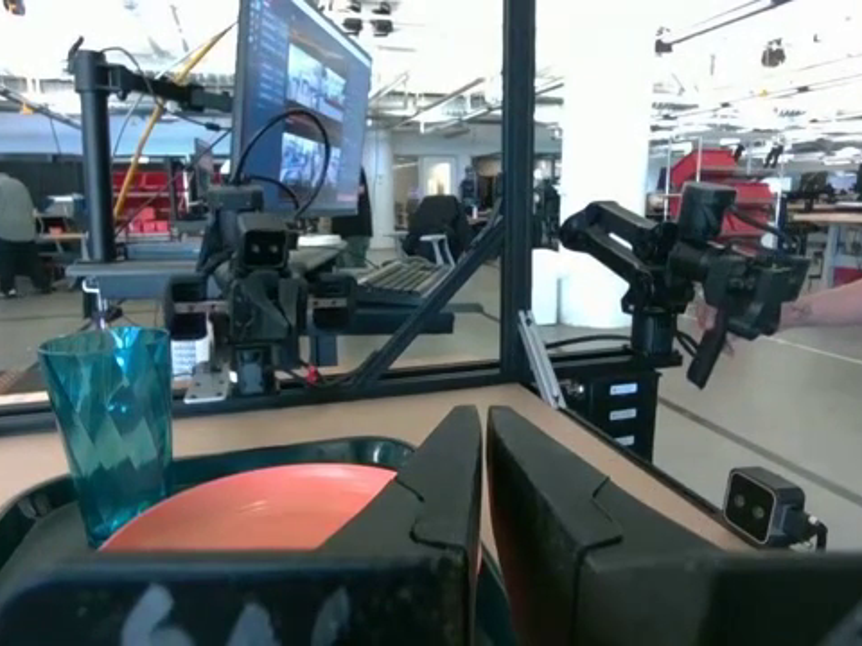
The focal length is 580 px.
Query: Please report the distance between the fingertips and the cup @ column 105, row 366.
Result: It measures 0.404 m.
